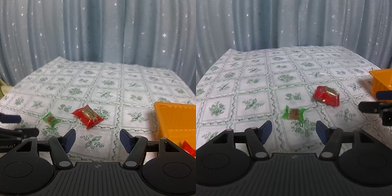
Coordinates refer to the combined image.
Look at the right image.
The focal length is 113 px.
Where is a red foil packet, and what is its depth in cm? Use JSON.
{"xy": [326, 96], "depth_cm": 25.2}
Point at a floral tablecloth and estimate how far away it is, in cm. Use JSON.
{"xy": [252, 75], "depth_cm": 35.4}
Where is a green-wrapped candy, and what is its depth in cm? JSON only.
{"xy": [294, 114], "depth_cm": 23.9}
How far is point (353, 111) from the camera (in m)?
0.245
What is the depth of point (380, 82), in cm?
24.7
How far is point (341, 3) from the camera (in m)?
0.516
